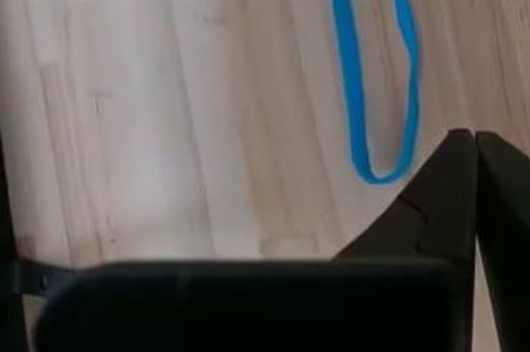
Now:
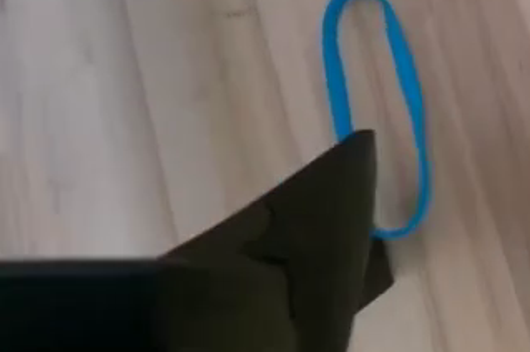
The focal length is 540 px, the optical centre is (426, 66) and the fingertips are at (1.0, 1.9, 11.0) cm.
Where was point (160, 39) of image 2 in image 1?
out of view
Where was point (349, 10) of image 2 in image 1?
out of view
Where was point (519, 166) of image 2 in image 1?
[510, 115]
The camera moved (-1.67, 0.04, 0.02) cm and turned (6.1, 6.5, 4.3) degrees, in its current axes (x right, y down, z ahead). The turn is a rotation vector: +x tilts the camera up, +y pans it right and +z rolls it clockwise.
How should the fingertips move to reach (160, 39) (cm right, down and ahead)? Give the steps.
In image 1: out of view, so can't triangulate
Depth by eye ≈ 17.3 cm
Right of the camera = (x - centre x) * depth / focal length = (160 - 426) * 17.3 / 540 = -8.5 cm
Down from the camera = (y - centre y) * depth / focal length = (39 - 66) * 17.3 / 540 = -0.9 cm
From the fingertips = (right, down, depth) - fingertips = (-8.5, -0.9, 17.3) - (1.0, 1.9, 11.0) = (-9.5, -2.8, 6.3) cm
Is that point where the fingertips would close? no
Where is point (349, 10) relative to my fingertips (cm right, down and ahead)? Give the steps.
In image 1: out of view, so can't triangulate
Depth by eye ≈ 15.4 cm
Right of the camera = (x - centre x) * depth / focal length = (349 - 426) * 15.4 / 540 = -2.2 cm
Down from the camera = (y - centre y) * depth / focal length = (10 - 66) * 15.4 / 540 = -1.6 cm
From the fingertips = (right, down, depth) - fingertips = (-2.2, -1.6, 15.4) - (1.0, 1.9, 11.0) = (-3.2, -3.5, 4.4) cm
Is that point where the fingertips would close? no
